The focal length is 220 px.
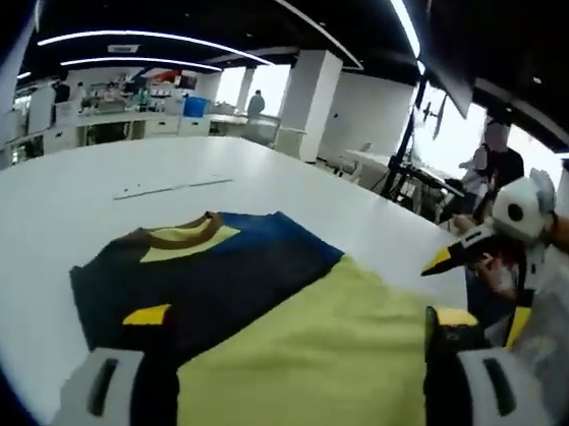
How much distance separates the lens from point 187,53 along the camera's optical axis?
14.955 ft

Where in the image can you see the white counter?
[75,215]

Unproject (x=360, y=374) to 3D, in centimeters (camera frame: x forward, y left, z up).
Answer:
(14.4, -6.6, -14.5)

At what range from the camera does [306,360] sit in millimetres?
154

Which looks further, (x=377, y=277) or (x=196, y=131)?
(x=196, y=131)

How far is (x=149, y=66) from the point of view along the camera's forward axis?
13.721 ft

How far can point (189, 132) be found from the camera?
2.142 metres

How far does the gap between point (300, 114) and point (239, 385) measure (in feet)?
14.870

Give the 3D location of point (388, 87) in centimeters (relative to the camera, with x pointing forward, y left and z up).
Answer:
(383.1, -226.9, 285.4)

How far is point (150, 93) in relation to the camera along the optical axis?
4.112 meters

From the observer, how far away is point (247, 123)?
273.0 centimetres

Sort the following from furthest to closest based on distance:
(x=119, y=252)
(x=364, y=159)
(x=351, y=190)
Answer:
(x=364, y=159)
(x=351, y=190)
(x=119, y=252)

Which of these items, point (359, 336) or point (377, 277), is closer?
point (359, 336)

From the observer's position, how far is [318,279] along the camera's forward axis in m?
0.258

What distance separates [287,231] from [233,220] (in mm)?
88

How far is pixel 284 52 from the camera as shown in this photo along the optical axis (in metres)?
4.159

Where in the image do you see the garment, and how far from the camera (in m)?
(269, 316), 0.192 m

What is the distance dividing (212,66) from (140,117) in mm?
5367

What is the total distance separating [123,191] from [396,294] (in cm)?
51.5

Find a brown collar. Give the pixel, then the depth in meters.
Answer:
[182, 230], 0.280 meters

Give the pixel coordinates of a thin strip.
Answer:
[168, 189]
